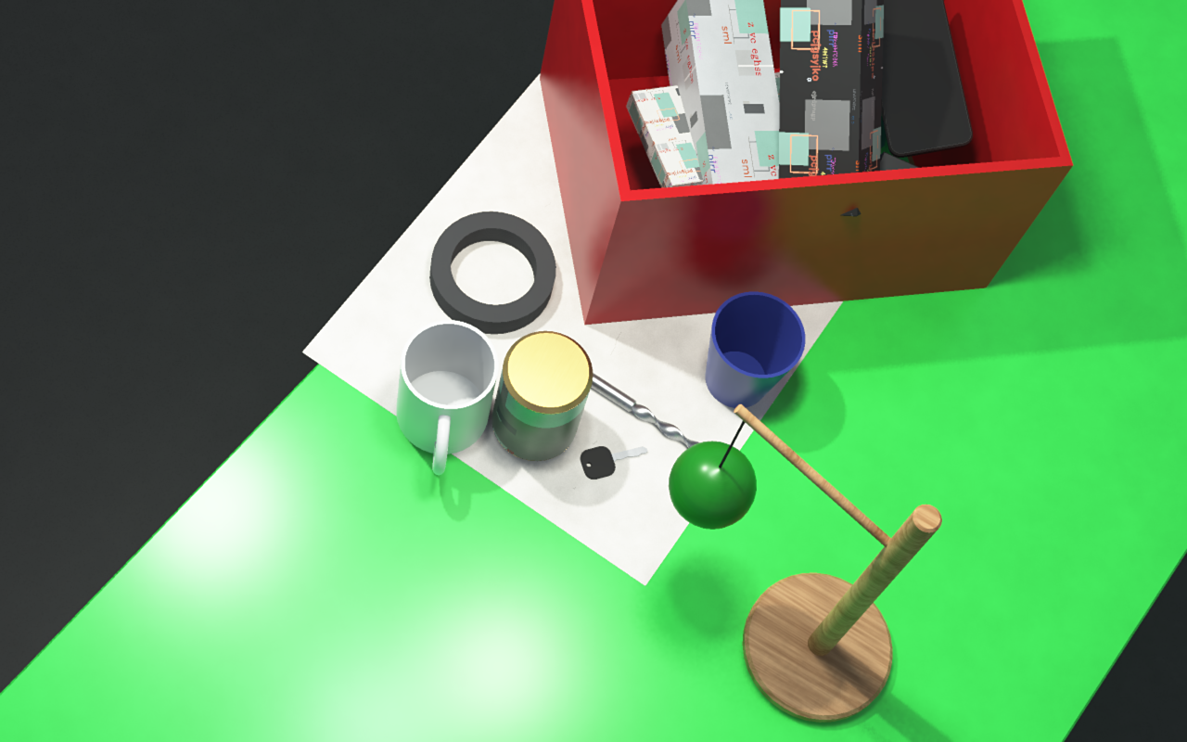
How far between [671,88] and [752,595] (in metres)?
0.44

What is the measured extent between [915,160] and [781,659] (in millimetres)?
519

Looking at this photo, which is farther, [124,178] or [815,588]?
[124,178]

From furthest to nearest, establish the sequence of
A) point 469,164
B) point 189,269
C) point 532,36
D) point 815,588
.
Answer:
point 532,36, point 189,269, point 469,164, point 815,588

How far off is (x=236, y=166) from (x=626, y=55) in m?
1.14

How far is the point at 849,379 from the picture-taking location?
166.0 centimetres

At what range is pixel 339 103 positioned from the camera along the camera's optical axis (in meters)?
2.79

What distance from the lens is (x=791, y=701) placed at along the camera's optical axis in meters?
1.51

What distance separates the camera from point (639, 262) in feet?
5.09

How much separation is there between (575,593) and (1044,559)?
16.26 inches

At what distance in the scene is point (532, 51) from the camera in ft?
9.43

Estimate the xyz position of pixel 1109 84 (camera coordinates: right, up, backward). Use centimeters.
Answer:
(51.0, 28.3, -183.7)

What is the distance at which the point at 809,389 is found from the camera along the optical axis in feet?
5.42

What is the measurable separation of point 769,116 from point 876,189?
130 mm

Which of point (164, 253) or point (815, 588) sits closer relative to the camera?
point (815, 588)

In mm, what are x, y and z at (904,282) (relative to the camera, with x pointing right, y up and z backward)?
(281, 80, -1677)

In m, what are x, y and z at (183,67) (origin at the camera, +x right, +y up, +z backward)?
(-0.614, 0.454, -2.779)

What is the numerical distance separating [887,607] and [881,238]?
0.31 m

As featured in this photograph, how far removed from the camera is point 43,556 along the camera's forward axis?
8.005 feet

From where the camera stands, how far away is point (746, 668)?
153.5 centimetres

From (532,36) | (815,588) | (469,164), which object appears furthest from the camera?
(532,36)

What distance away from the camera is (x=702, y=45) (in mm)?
1579
